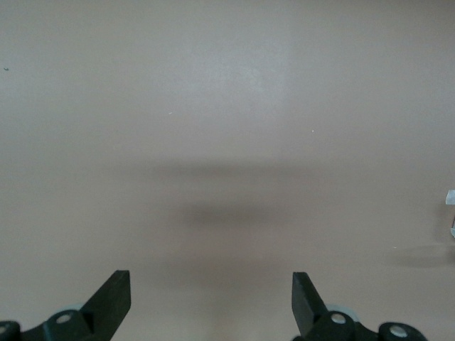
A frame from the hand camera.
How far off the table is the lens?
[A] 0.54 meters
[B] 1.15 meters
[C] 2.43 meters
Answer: A
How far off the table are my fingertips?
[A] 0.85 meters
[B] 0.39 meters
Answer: B
